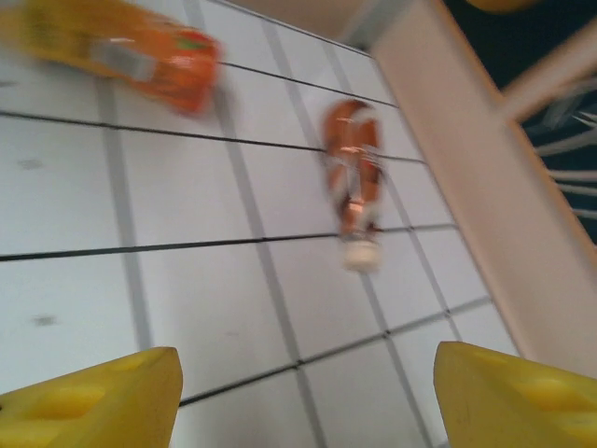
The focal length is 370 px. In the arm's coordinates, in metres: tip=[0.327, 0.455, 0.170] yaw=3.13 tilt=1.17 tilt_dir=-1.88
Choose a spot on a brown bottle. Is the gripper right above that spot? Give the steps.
Brown bottle: pixel (353, 168)
Where the gripper would land: (145, 429)
Gap right in the image ~ 0.122 m
Gap up in the image ~ 0.211 m
Image right, in the arm's axes = (cos(yaw), sin(yaw)) = (cos(3.13), sin(3.13)) = (-1.000, 0.012)
Image up, in the arm's axes = (-sin(yaw), cos(yaw)) = (-0.012, -1.000)
Move = gap right * image right + gap up * image up = 0.122 * (-1.000, 0.012) + 0.211 * (-0.012, -1.000) = (-0.125, -0.210) m
New position = tip + move = (0.327, 0.455) + (-0.125, -0.210) = (0.202, 0.245) m
Distance to move = sqrt((-0.125)**2 + (-0.210)**2) = 0.244 m
Lined up (within 0.02 m)? 0.244 >= 0.02, so no
